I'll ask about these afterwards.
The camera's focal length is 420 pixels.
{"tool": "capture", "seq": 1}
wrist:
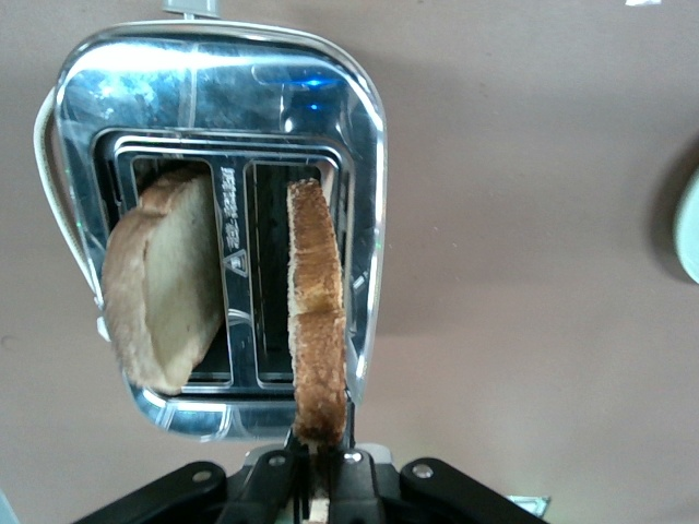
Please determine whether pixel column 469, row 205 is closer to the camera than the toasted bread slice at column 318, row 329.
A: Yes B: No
B: No
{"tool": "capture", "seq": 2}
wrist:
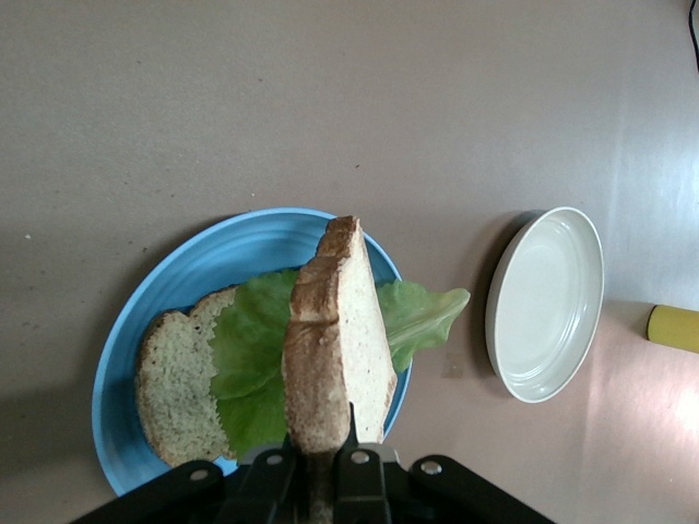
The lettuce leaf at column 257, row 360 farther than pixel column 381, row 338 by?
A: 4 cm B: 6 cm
A: 4 cm
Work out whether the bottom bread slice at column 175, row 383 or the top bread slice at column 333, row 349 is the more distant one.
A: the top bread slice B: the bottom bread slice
B: the bottom bread slice
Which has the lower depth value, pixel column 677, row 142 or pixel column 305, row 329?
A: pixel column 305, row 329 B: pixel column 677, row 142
A: pixel column 305, row 329
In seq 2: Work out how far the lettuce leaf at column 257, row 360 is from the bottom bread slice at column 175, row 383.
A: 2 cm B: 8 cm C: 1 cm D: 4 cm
D: 4 cm
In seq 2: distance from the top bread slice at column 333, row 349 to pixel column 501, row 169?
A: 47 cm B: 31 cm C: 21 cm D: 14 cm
B: 31 cm
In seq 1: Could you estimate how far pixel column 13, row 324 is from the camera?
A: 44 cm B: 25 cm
A: 44 cm
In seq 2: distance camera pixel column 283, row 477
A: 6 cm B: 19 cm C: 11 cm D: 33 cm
C: 11 cm
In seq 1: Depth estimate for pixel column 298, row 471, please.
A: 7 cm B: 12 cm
B: 12 cm
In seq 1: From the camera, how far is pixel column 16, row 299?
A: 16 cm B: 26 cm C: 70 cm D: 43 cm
D: 43 cm
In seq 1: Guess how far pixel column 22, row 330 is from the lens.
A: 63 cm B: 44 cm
B: 44 cm
